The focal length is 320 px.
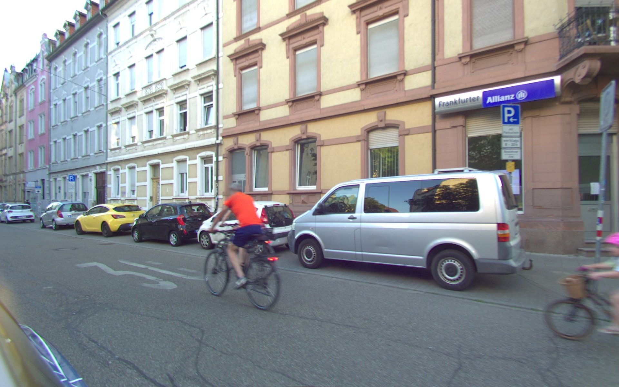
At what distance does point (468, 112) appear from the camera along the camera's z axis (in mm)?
9338

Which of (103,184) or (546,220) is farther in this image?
(103,184)

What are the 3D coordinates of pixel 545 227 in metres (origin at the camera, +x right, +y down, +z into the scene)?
(6.04, 0.86, 8.06)

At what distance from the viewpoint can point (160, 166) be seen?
19779 millimetres

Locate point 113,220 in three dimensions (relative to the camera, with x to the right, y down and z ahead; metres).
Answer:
(-8.25, 1.18, 13.92)

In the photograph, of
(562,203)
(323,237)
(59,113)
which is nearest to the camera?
(323,237)

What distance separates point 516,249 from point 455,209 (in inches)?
40.8

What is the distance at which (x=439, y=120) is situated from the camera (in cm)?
975

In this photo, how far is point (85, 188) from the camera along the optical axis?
89.8 feet

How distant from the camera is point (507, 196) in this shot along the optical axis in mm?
4969

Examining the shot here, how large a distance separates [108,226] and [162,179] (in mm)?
6257

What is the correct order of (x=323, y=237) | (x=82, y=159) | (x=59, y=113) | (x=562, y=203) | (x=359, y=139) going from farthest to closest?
(x=59, y=113) → (x=82, y=159) → (x=359, y=139) → (x=562, y=203) → (x=323, y=237)

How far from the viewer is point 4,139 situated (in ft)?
148

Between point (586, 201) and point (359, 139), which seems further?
point (359, 139)

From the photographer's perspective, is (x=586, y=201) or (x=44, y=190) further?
(x=44, y=190)

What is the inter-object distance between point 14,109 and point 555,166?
181ft

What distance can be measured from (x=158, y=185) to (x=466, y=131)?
17.3 m

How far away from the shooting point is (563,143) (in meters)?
8.02

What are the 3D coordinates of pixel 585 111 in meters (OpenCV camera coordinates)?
(7.17, -2.02, 8.22)

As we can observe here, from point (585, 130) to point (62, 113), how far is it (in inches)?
1493

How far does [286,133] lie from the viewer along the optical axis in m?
13.7

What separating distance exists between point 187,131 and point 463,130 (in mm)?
14260

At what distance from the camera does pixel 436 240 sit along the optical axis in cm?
542
